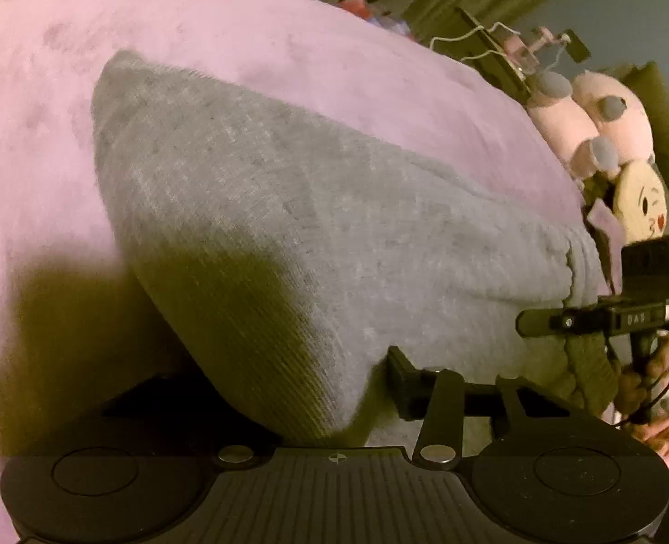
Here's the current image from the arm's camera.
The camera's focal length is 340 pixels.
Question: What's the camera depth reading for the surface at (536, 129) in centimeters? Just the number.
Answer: 67.4

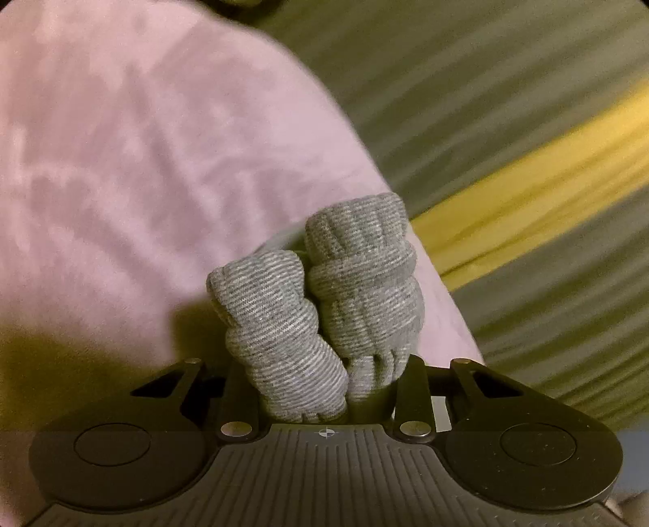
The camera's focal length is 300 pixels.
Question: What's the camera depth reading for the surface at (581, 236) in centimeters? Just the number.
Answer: 83.3

